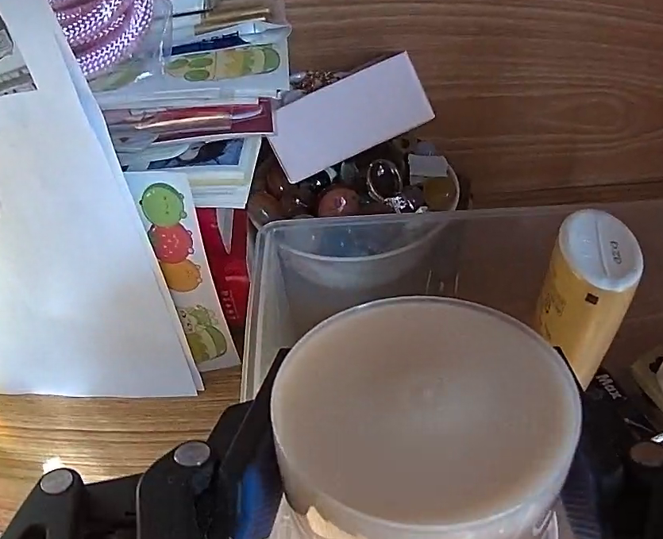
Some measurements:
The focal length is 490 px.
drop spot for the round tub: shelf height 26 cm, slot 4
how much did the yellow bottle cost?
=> i can't tell what it cost from a photo.
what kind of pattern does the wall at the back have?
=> it has a brown wood grain pattern.
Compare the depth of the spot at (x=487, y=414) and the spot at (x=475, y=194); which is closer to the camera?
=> The spot at (x=487, y=414) is closer.
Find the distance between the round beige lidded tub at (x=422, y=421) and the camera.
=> The round beige lidded tub at (x=422, y=421) sits about 6.9 cm away.
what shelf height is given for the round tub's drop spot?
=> the shelf height given is 26 cm.
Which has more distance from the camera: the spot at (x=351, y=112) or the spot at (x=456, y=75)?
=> Probably the spot at (x=456, y=75).
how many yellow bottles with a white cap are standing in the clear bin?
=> just one
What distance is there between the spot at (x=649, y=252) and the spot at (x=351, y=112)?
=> They're about 15.4 cm apart.
